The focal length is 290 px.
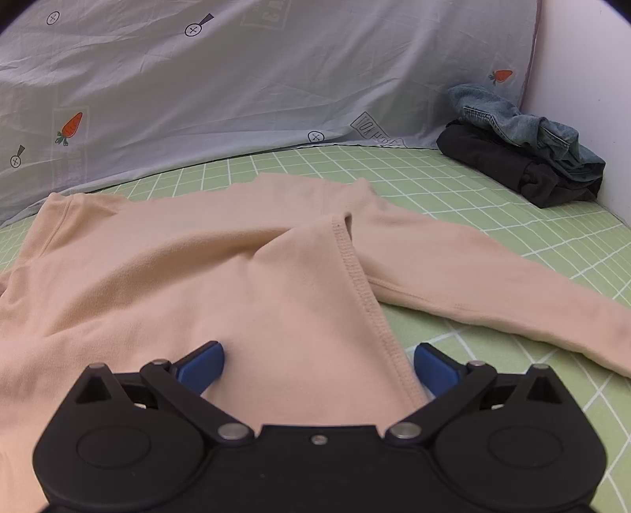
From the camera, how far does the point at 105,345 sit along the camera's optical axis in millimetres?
135

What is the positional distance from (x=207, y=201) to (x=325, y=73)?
31.7cm

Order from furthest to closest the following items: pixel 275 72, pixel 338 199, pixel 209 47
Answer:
pixel 275 72
pixel 209 47
pixel 338 199

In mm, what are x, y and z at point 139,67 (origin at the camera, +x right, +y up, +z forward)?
(-292, 327, 313)

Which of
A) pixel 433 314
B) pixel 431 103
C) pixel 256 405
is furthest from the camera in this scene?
pixel 431 103

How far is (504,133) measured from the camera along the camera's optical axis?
338 millimetres

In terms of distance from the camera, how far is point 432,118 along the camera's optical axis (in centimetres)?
49.5

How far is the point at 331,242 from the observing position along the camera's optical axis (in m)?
0.16

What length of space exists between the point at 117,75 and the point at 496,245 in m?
0.58

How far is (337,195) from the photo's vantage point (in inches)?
11.90

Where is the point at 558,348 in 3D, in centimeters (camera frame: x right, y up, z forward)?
(16.0, -5.2, 14.6)

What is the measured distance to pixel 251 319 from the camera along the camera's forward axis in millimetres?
168

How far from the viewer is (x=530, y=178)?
329 mm

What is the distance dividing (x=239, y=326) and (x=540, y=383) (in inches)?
5.92

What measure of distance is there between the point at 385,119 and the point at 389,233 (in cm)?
33.7

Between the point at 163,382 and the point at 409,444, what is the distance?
0.221 ft

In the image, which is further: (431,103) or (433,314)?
(431,103)

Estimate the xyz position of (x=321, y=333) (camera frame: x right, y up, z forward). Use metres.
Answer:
(0.000, -0.034, 0.159)

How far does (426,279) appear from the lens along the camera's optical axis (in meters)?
0.20

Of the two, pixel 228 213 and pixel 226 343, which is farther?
pixel 228 213

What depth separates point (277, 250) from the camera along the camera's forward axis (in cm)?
19.6

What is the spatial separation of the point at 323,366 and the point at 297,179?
242 mm

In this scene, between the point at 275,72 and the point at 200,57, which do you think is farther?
the point at 275,72
